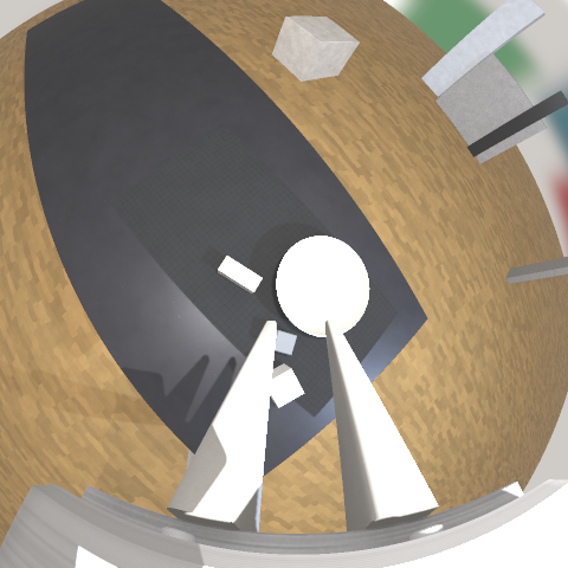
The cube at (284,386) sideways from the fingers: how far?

Left: 2.2 cm.

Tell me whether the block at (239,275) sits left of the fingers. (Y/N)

Y.

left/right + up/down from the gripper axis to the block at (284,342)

Left: 2.2 cm, down: 16.5 cm.

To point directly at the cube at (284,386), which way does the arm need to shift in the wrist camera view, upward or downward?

Down.

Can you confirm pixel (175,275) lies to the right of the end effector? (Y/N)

N.

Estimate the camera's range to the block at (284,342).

38.0 cm.

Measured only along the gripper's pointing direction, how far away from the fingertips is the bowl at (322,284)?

31.4 cm.

